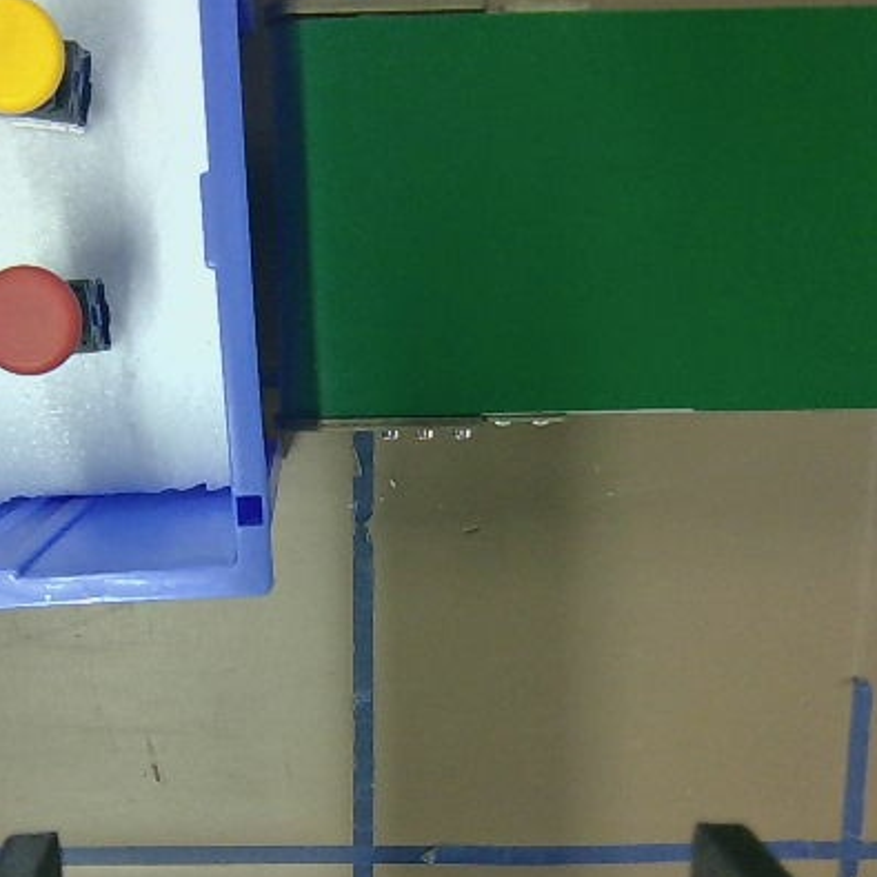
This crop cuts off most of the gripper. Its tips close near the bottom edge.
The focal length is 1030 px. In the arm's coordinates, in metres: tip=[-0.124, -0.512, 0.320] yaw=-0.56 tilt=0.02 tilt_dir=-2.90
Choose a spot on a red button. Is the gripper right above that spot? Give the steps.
Red button: at (27, 323)
Going straight down, the gripper lands at: (329, 517)
Gap right in the image: about -0.107 m
Gap up in the image: about 0.089 m
Image right, in the arm's axes = (cos(yaw), sin(yaw)) = (cos(-0.56), sin(-0.56)) = (0.847, -0.531)
Image up, in the arm's axes = (-sin(yaw), cos(yaw)) = (0.531, 0.847)
Move = gap right * image right + gap up * image up = -0.107 * (0.847, -0.531) + 0.089 * (0.531, 0.847) = (-0.043, 0.132) m
Target = tip + move = (-0.124, -0.512) + (-0.043, 0.132) = (-0.167, -0.380) m
Distance to move = sqrt((-0.043)^2 + 0.132^2) = 0.139 m
Lined up (within 0.02 m)? 0.139 >= 0.02, so no
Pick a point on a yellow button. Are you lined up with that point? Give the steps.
Yellow button: at (7, 47)
Going straight down, the gripper lands at: (329, 517)
Gap right in the image: about -0.109 m
Gap up in the image: about 0.181 m
Image right, in the arm's axes = (cos(yaw), sin(yaw)) = (cos(-0.56), sin(-0.56)) = (0.847, -0.531)
Image up, in the arm's axes = (-sin(yaw), cos(yaw)) = (0.531, 0.847)
Move = gap right * image right + gap up * image up = -0.109 * (0.847, -0.531) + 0.181 * (0.531, 0.847) = (0.004, 0.211) m
Target = tip + move = (-0.124, -0.512) + (0.004, 0.211) = (-0.120, -0.301) m
Distance to move = sqrt(0.004^2 + 0.211^2) = 0.211 m
Lined up (within 0.02 m)? 0.211 >= 0.02, so no
